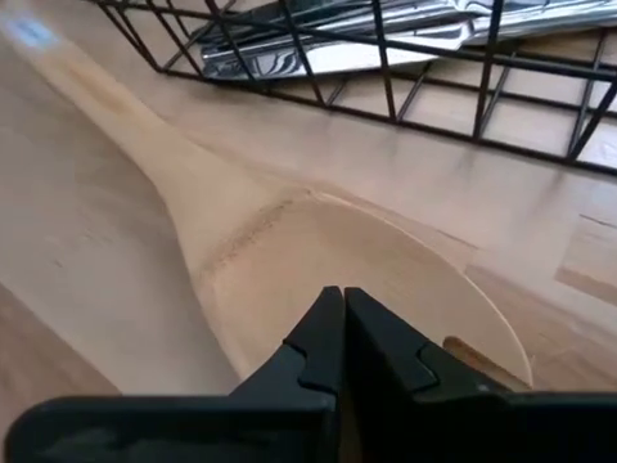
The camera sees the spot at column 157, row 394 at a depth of 11.2 centimetres.
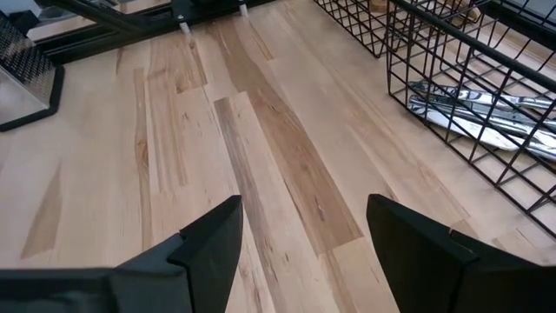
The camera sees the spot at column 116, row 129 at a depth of 35.1 centimetres.
